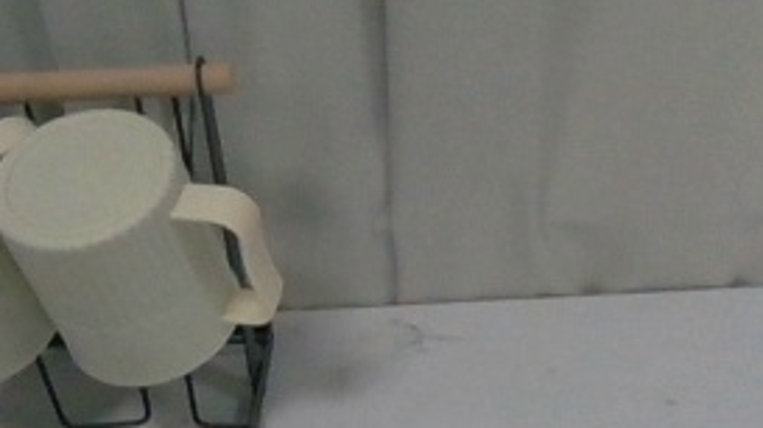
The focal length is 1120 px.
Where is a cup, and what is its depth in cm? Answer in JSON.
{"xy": [102, 214], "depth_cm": 42.2}
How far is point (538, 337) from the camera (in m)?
0.625
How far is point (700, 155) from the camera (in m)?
0.597
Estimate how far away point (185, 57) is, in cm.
54.2
